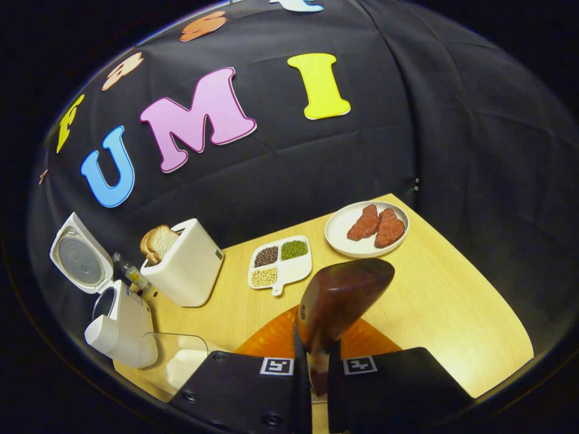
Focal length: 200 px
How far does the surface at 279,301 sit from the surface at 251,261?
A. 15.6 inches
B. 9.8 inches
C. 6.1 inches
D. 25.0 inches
C
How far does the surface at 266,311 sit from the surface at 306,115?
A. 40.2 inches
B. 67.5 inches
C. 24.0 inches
C
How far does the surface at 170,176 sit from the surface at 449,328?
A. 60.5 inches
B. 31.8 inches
B
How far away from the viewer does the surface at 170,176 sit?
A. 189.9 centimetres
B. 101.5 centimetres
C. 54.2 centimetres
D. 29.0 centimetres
C
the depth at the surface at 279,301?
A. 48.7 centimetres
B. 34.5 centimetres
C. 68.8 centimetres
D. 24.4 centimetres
B
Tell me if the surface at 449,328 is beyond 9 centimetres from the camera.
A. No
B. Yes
B
